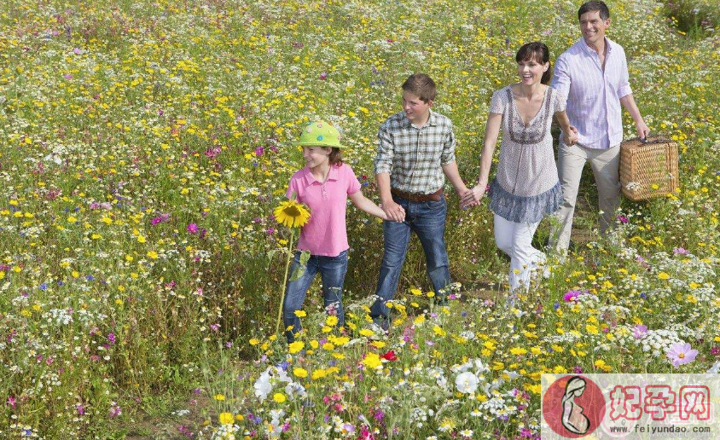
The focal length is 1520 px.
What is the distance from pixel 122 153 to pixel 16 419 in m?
5.24

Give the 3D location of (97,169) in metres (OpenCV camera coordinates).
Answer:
(-2.05, -0.40, 11.88)

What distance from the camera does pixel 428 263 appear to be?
10.3m

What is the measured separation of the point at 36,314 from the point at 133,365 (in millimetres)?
636

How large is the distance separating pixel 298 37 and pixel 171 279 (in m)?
10.2

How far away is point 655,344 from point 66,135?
7.64 meters

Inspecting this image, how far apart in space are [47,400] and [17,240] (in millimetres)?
2685

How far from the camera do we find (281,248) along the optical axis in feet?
32.3

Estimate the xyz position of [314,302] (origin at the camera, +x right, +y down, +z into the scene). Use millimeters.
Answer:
(-288, 519, 9586)

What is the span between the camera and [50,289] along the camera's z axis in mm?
8562

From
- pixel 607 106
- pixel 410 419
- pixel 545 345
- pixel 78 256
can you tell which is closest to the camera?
pixel 410 419

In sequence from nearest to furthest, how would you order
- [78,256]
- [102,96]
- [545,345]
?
1. [545,345]
2. [78,256]
3. [102,96]

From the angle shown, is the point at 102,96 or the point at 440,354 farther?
the point at 102,96

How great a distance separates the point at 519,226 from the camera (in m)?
10.2

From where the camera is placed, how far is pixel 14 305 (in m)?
8.34

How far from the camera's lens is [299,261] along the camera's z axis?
8.19m

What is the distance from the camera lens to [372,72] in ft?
56.9

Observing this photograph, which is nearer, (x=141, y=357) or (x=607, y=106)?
(x=141, y=357)

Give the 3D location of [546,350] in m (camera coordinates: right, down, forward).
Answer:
(0.94, 0.66, 7.71)

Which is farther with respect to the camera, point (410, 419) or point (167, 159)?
point (167, 159)

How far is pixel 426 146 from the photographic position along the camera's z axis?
31.5 feet

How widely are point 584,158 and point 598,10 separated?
121 centimetres

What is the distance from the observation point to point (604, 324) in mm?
7645
